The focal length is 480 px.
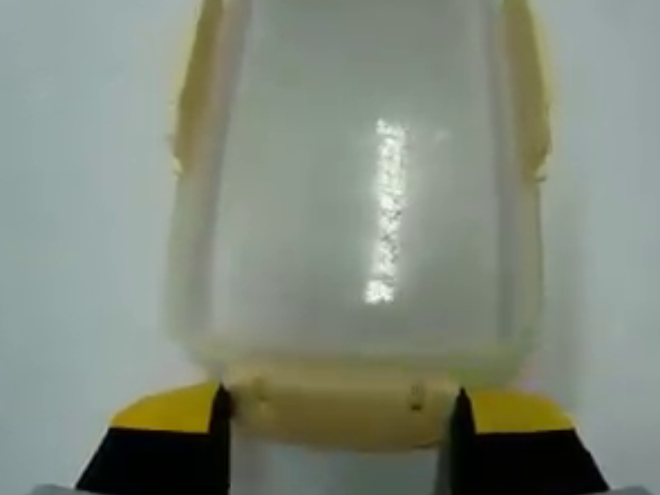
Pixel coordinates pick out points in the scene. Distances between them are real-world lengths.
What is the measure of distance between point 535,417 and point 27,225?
186mm

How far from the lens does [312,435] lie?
4.64 inches

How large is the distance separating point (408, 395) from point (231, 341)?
0.056m

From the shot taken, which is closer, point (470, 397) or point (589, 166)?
point (470, 397)

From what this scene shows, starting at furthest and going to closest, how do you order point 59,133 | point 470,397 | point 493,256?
point 59,133 > point 493,256 > point 470,397

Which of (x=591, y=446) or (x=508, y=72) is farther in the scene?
(x=508, y=72)

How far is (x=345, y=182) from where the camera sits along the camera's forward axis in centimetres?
14.5

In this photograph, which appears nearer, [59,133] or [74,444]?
[74,444]

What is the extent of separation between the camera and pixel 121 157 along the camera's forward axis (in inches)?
6.41

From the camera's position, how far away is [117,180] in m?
0.161

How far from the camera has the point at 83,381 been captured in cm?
15.0

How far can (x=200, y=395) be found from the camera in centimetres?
10.6

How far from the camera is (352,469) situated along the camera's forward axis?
132 millimetres

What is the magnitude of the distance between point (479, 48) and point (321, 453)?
141 millimetres

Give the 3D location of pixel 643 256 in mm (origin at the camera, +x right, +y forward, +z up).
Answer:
(99, 129, -7)

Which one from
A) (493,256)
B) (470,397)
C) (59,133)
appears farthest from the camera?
(59,133)

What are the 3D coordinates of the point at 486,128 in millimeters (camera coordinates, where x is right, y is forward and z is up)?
(49, 141, 37)

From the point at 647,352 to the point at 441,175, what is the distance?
0.089 meters

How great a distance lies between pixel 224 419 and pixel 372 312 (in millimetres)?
53

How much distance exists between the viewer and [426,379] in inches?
4.51

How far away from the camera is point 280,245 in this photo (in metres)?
0.145

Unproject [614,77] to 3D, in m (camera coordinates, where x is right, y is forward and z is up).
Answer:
(0.102, 0.140, 0.058)

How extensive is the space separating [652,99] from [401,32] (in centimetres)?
9.6
